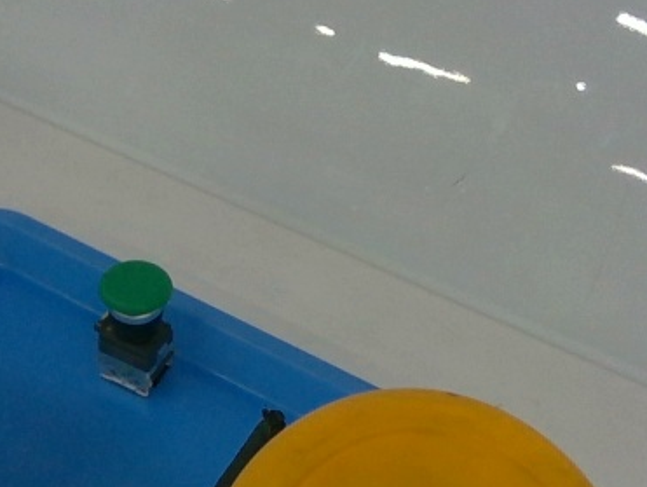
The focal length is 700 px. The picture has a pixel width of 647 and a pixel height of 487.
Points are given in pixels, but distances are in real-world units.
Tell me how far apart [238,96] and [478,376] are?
0.932 feet

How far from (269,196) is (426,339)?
177 mm

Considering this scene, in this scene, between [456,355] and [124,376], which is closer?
[124,376]

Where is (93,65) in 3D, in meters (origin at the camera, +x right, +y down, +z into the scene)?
(-0.196, -0.151, 0.599)

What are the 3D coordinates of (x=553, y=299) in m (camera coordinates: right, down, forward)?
(0.173, 0.042, 0.531)

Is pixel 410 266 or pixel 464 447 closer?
pixel 464 447

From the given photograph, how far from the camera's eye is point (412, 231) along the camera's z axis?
21.58 inches

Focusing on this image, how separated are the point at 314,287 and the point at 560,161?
19.7 centimetres

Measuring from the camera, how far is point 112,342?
38.3 centimetres

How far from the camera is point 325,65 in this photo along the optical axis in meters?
0.536

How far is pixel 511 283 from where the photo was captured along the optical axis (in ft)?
1.757

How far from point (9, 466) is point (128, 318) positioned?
0.099 meters

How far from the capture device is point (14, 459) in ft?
1.179

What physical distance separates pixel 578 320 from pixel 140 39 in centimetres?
41.2

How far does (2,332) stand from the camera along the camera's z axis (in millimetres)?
420

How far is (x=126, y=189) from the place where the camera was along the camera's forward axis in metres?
0.559

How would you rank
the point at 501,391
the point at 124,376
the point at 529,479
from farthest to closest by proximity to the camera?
the point at 501,391 → the point at 124,376 → the point at 529,479

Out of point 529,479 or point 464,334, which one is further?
point 464,334

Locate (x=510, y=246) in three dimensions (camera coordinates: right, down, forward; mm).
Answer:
(140, 3, 530)

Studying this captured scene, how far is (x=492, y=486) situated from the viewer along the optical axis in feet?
0.209

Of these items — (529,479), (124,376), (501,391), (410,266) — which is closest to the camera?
(529,479)

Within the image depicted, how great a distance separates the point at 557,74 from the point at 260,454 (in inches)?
18.70

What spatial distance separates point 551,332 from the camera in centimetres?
53.1
